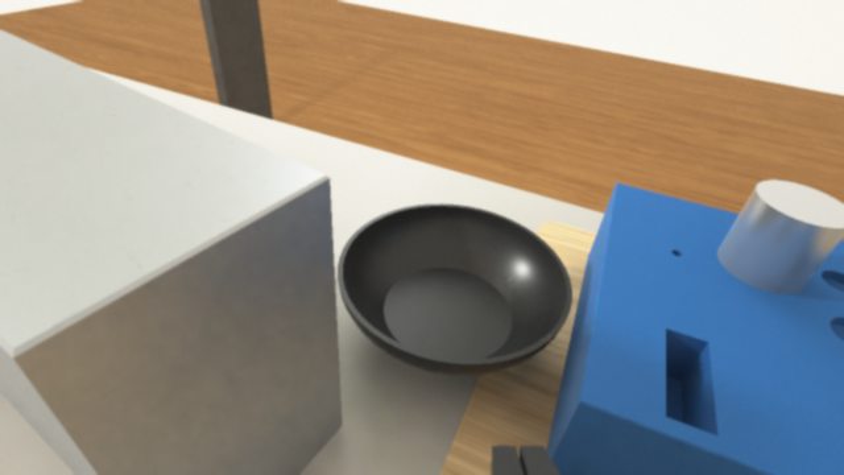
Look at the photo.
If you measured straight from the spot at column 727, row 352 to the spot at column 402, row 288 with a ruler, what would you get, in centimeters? 13.5 cm
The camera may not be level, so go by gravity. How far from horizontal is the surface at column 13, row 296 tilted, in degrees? 0 deg
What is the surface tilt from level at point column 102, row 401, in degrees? 90 deg
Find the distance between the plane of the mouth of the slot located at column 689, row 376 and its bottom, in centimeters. 2.2 cm
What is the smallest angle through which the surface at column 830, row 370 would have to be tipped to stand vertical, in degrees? 90 deg
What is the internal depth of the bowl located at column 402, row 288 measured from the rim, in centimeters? 2.7 cm
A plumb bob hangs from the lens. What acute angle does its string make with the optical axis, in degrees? 52 deg
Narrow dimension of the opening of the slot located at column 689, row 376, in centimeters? 1.4 cm
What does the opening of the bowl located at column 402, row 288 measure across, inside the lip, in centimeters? 9.8 cm
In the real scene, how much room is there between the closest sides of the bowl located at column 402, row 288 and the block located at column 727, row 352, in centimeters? 0.6 cm
